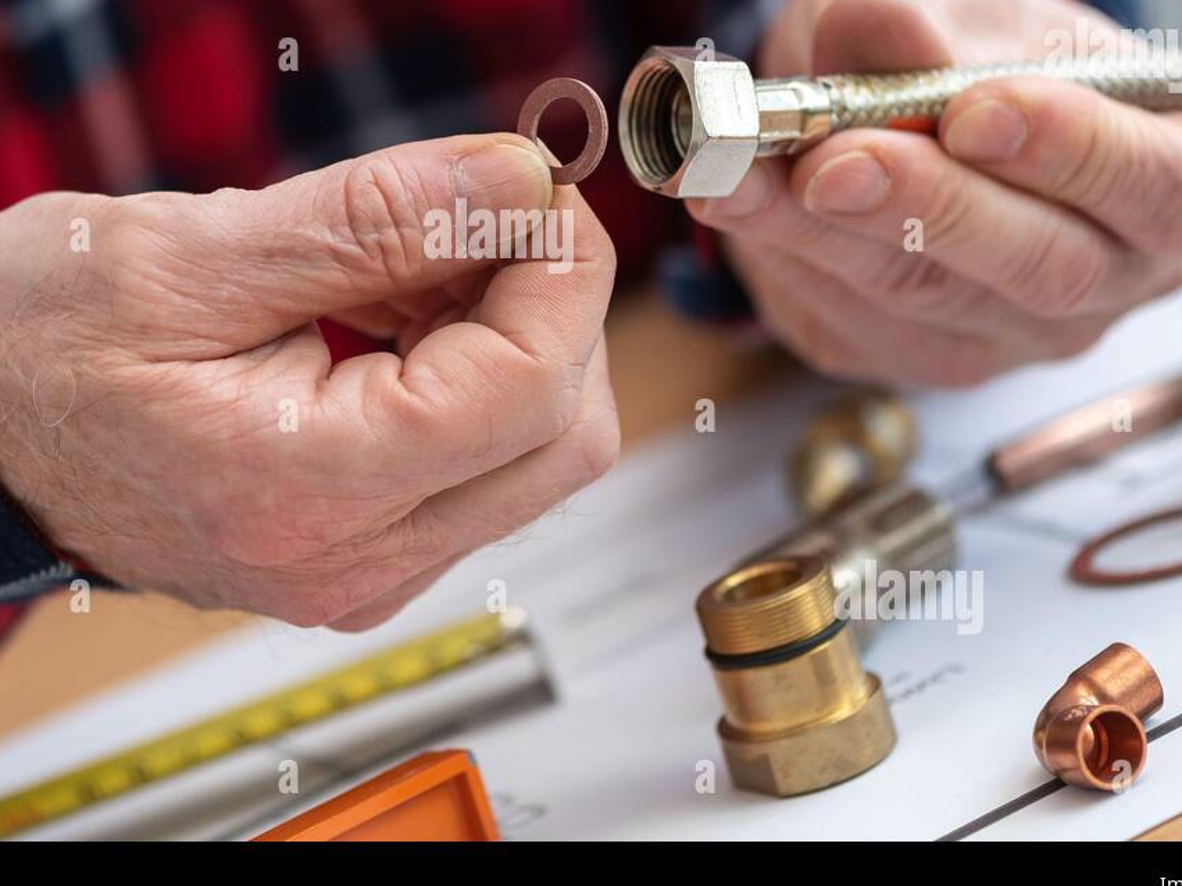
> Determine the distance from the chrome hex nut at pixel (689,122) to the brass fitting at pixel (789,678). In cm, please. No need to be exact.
11
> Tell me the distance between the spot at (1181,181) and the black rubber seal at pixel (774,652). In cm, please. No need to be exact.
15
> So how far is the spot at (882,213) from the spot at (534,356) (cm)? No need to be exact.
11
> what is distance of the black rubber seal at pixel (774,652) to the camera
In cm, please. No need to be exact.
51
